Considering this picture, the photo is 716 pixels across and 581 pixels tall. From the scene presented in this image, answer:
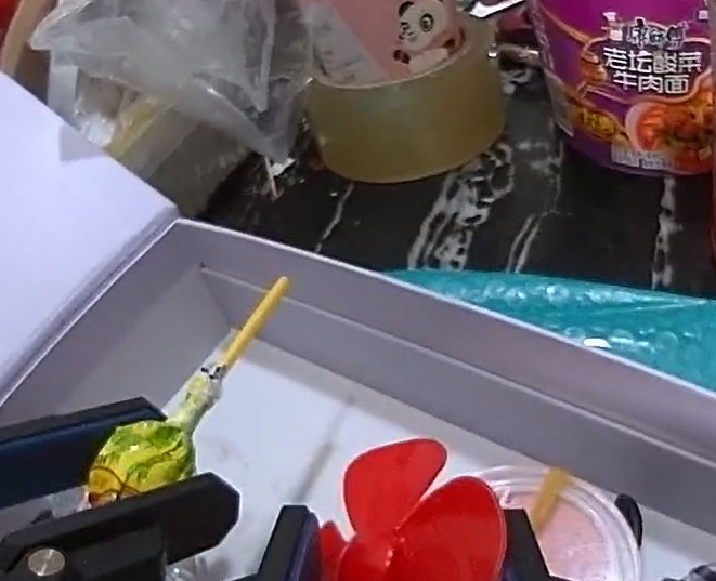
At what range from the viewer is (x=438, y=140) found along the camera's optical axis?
1.002 feet

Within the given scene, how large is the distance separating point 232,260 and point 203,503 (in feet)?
0.326

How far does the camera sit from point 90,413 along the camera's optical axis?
0.482ft

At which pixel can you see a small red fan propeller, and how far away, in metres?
(403, 567), 0.098 metres

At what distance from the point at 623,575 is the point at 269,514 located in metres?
0.109

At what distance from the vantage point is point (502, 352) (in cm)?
15.9

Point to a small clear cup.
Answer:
(576, 551)

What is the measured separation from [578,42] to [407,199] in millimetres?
107

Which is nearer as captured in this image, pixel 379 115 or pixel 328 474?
pixel 328 474

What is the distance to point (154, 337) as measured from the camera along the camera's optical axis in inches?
8.91

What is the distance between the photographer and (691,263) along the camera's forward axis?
235 millimetres

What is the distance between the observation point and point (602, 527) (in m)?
0.132

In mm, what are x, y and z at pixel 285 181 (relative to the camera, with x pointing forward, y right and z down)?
(345, -38, -57)

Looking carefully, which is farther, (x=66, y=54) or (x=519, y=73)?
(x=519, y=73)

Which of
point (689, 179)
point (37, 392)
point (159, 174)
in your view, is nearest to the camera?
point (37, 392)

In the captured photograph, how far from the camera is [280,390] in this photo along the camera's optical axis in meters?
0.227

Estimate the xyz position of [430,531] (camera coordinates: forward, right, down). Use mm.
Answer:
(99, 11, 38)

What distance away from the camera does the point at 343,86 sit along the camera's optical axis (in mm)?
293

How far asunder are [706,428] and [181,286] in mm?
174
